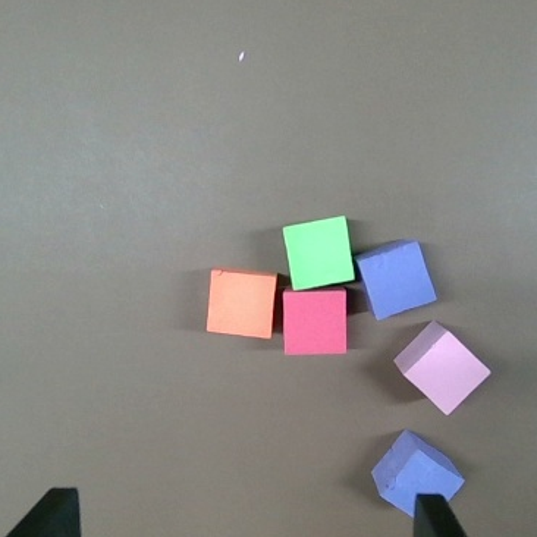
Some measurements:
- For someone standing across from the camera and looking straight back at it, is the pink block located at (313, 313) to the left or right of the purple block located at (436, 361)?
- Right
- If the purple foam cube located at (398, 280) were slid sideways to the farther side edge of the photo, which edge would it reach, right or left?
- Left
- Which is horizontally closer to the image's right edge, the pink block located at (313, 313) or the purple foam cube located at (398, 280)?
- The purple foam cube
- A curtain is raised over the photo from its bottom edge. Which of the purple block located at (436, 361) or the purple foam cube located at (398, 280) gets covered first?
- The purple block
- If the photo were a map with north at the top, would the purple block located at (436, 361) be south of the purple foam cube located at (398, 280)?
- Yes
